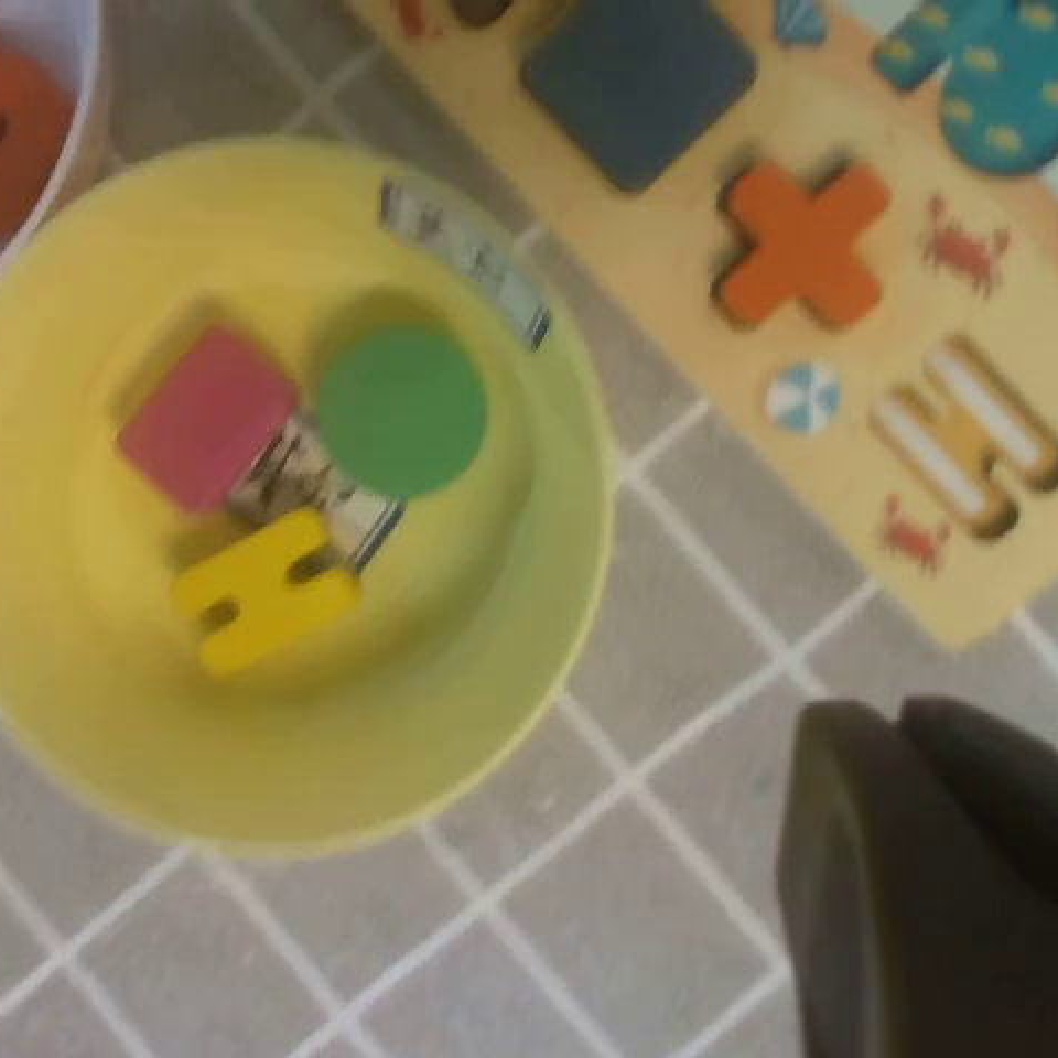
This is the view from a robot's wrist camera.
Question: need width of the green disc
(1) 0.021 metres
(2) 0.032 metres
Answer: (2) 0.032 metres

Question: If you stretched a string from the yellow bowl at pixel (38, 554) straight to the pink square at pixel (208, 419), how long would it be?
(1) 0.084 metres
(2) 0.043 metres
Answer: (2) 0.043 metres

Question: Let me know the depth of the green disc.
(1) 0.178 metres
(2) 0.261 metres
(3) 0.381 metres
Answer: (2) 0.261 metres

